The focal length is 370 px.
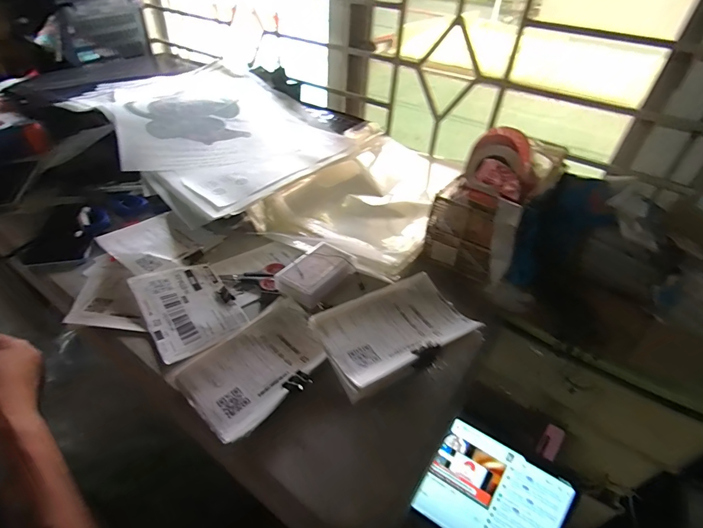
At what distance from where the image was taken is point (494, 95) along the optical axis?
0.699m

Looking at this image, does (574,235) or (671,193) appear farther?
(671,193)

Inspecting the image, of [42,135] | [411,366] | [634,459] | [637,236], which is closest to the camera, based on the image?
[411,366]

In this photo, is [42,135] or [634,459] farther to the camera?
[42,135]

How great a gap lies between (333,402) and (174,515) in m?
0.528

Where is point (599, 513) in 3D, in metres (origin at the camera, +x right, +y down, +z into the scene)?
(0.431, 0.433, 0.649)

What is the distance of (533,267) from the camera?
500 mm

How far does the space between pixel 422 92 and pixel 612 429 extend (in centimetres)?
69.6

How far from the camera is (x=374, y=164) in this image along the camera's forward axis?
0.907 m

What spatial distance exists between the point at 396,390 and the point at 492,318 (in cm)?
21.6

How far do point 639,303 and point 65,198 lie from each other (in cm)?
88.0

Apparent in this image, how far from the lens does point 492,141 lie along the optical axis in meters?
0.536

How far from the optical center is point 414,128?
0.856 m

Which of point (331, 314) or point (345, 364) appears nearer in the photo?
point (345, 364)

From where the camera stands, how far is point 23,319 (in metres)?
0.543

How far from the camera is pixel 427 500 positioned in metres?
0.544

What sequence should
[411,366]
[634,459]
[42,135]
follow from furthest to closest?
1. [42,135]
2. [634,459]
3. [411,366]

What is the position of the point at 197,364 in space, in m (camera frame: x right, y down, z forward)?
(-0.163, 0.106, 0.396)

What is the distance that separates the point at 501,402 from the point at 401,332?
1.330 feet

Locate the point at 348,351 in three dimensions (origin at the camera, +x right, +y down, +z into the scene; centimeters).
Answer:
(-0.3, 8.6, 36.9)

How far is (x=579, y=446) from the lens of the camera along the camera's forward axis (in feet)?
2.064

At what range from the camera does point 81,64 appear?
1.077 m

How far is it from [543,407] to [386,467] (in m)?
0.430
